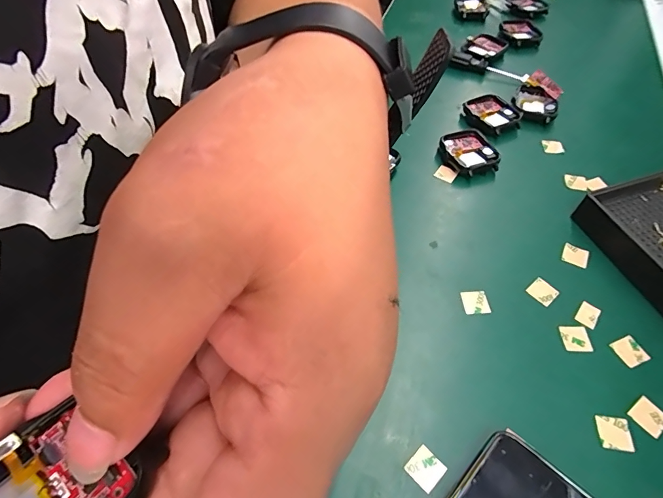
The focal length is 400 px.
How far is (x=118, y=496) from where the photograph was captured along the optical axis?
95 mm

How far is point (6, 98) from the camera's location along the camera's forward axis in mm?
138

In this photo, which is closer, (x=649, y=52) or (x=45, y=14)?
(x=45, y=14)

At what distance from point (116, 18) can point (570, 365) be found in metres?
0.278

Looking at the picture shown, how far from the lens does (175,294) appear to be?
0.252 ft

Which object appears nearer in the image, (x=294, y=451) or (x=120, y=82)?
(x=294, y=451)

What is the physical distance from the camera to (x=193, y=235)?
0.074 meters

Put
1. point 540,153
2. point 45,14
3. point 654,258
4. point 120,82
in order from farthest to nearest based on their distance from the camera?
1. point 540,153
2. point 654,258
3. point 120,82
4. point 45,14

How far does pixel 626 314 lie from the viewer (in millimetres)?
242

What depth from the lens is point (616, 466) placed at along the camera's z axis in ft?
0.632

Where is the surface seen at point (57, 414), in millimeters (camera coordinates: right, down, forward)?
(-74, 45, 108)

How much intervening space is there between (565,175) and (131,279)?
1.088 feet

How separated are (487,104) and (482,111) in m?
0.011

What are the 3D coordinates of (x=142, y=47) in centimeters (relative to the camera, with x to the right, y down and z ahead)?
(-8.4, -8.9, 17.7)

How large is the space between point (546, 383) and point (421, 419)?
7.3cm

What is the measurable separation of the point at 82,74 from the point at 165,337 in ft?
0.427

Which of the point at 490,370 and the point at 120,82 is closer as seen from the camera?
the point at 120,82

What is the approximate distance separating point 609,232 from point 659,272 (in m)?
0.037

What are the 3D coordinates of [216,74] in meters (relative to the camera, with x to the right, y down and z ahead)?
(-0.036, -0.054, 0.124)

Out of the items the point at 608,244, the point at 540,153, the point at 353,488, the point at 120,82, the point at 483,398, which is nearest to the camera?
the point at 120,82

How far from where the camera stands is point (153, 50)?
0.181 m

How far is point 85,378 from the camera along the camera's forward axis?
84 millimetres

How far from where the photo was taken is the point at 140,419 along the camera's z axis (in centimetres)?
9.0
